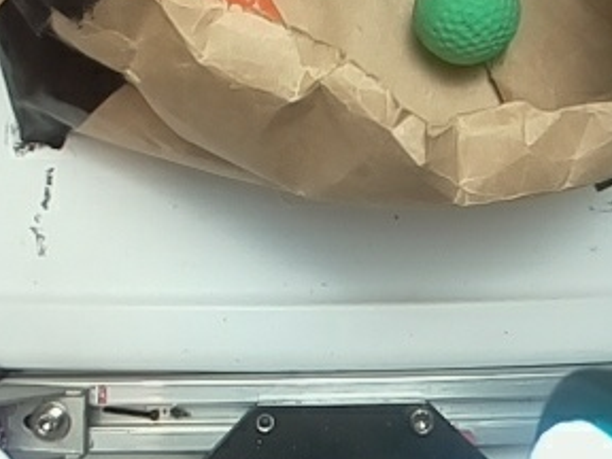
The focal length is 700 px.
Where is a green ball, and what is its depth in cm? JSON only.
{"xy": [464, 15], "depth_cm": 25.5}
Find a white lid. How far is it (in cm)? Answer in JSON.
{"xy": [321, 275], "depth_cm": 28.3}
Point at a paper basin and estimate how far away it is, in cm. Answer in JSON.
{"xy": [300, 94], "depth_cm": 17.6}
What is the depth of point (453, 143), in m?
0.17
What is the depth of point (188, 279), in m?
0.28
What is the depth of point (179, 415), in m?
0.28
